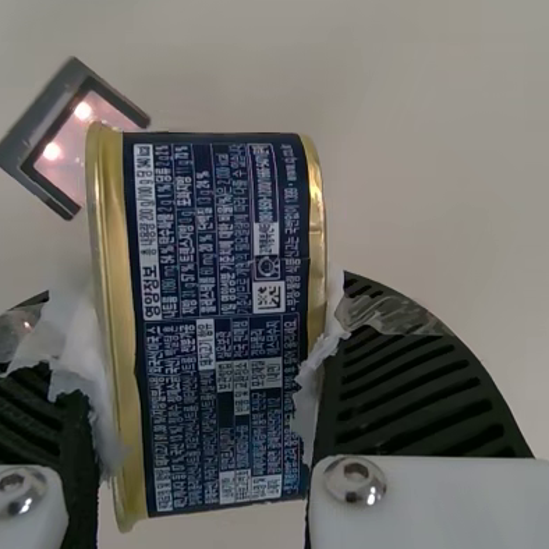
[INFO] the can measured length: 7.9 cm
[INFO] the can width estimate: 4.5 cm
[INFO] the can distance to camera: 10.8 cm
